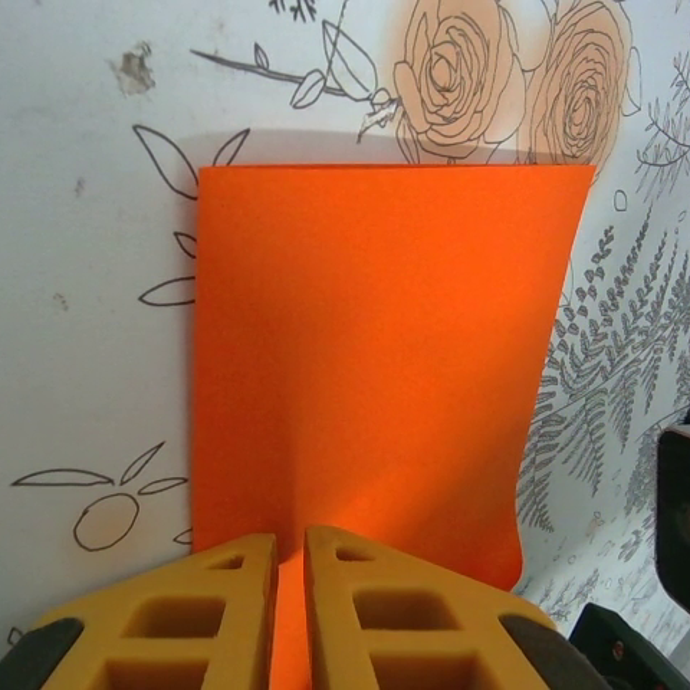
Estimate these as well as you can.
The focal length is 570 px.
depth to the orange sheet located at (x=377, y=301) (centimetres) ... 8.9
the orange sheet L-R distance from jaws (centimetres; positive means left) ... -1.4
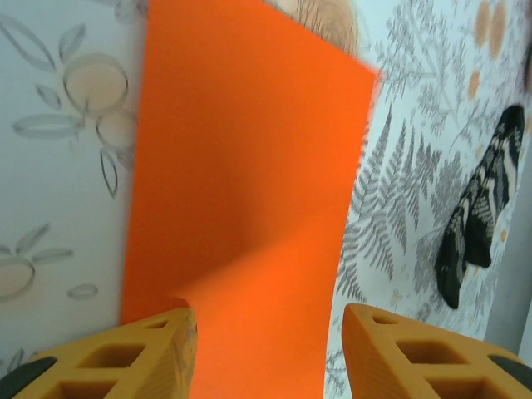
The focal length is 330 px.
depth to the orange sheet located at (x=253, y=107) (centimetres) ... 9.5
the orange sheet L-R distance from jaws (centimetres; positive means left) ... +0.5
